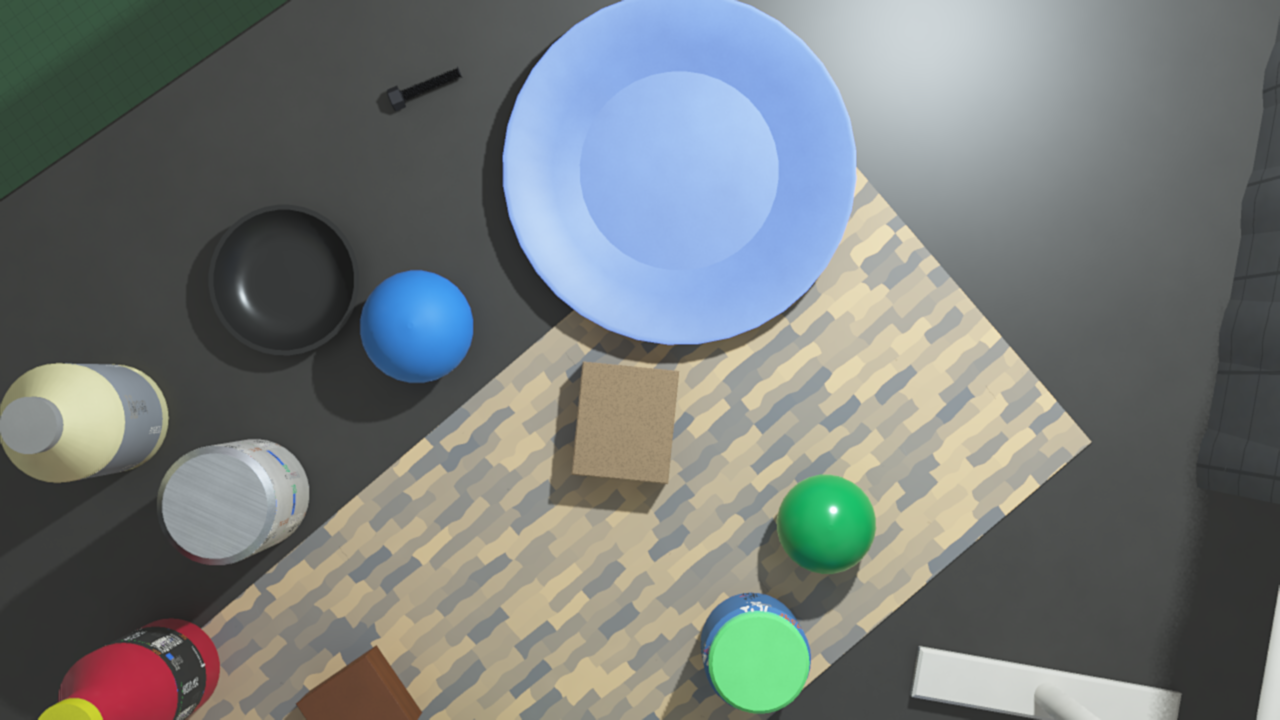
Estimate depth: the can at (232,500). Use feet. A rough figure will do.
4
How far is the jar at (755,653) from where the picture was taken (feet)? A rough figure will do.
4
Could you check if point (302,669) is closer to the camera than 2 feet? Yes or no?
No
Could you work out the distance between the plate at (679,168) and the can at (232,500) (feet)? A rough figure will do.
1
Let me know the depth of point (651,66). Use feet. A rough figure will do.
4
